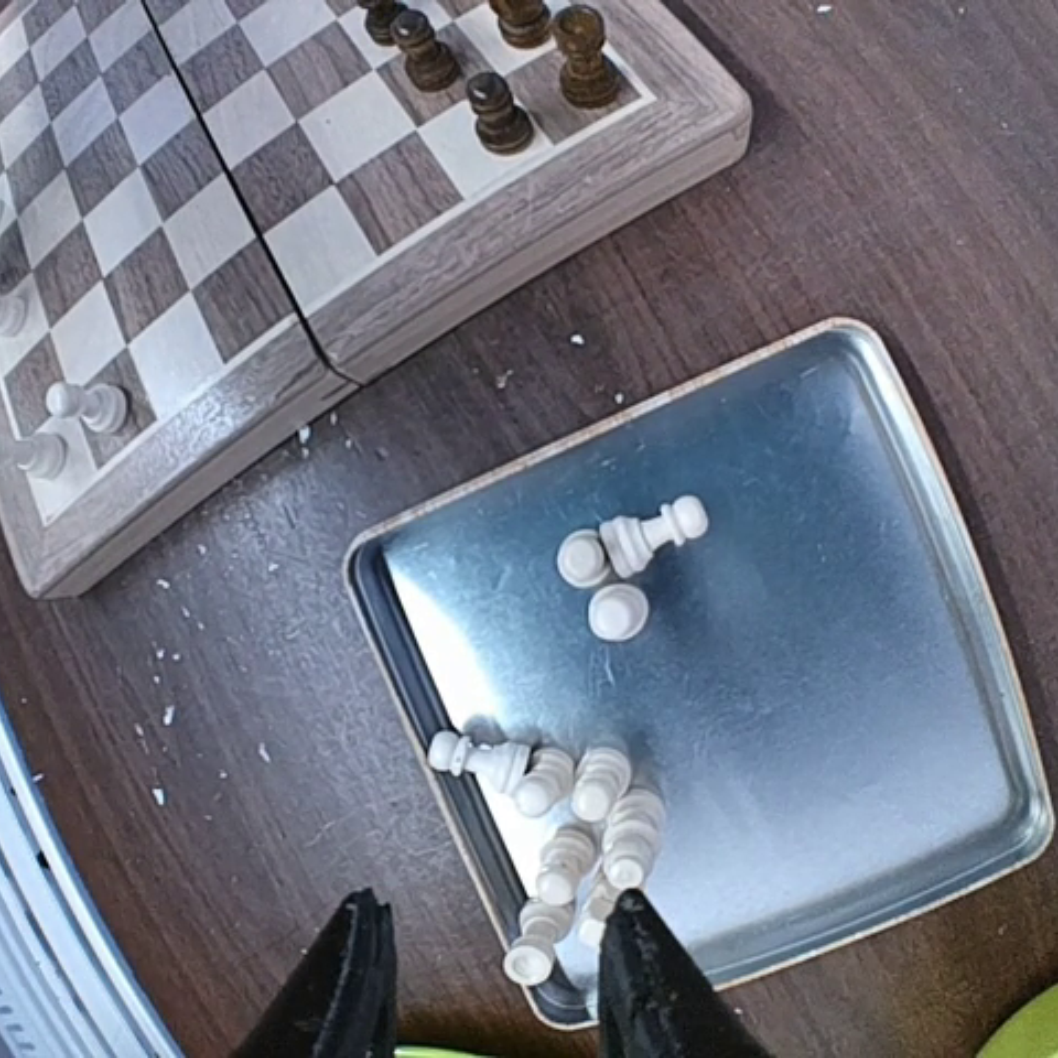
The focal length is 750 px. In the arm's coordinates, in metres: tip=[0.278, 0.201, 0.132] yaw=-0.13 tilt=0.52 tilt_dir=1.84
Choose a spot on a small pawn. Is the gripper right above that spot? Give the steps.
Small pawn: at (547, 924)
Going straight down, the gripper lands at: (585, 738)
Error right in the image ≈ -0.010 m
Error up in the image ≈ -0.056 m
Image right, in the arm's axes = (cos(yaw), sin(yaw)) = (cos(-0.13), sin(-0.13)) = (0.992, -0.130)
Image up, in the arm's axes = (-sin(yaw), cos(yaw)) = (0.130, 0.992)
Move = error right × image right + error up × image up = -0.010 × (0.992, -0.130) + (-0.056) × (0.130, 0.992) = (-0.017, -0.054) m
Target = tip + move = (0.278, 0.201) + (-0.017, -0.054) = (0.261, 0.147) m
Length of the move = √((-0.017)² + (-0.054)²) = 0.057 m
Lined up (within 0.02 m)? 0.057 ≥ 0.02, so no
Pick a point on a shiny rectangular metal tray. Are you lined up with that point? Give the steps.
Shiny rectangular metal tray: at (816, 695)
Going straight down, the gripper lands at: (585, 738)
Error right in the image ≈ 0.067 m
Error up in the image ≈ 0.011 m
Image right, in the arm's axes = (cos(yaw), sin(yaw)) = (cos(-0.13), sin(-0.13)) = (0.992, -0.130)
Image up, in the arm's axes = (-sin(yaw), cos(yaw)) = (0.130, 0.992)
Move = error right × image right + error up × image up = 0.067 × (0.992, -0.130) + 0.011 × (0.130, 0.992) = (0.068, 0.002) m
Target = tip + move = (0.278, 0.201) + (0.068, 0.002) = (0.346, 0.203) m
Length of the move = √(0.068² + 0.002²) = 0.068 m
Lined up (within 0.02 m)? 0.068 ≥ 0.02, so no
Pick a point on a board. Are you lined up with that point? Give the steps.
Board: at (254, 219)
Going straight down, the gripper lands at: (585, 738)
Error right in the image ≈ -0.093 m
Error up in the image ≈ 0.158 m
Image right, in the arm's axes = (cos(yaw), sin(yaw)) = (cos(-0.13), sin(-0.13)) = (0.992, -0.130)
Image up, in the arm's axes = (-sin(yaw), cos(yaw)) = (0.130, 0.992)
Move = error right × image right + error up × image up = -0.093 × (0.992, -0.130) + 0.158 × (0.130, 0.992) = (-0.072, 0.169) m
Target = tip + move = (0.278, 0.201) + (-0.072, 0.169) = (0.206, 0.370) m
Length of the move = √((-0.072)² + 0.169²) = 0.184 m
Lined up (within 0.02 m)? 0.184 ≥ 0.02, so no
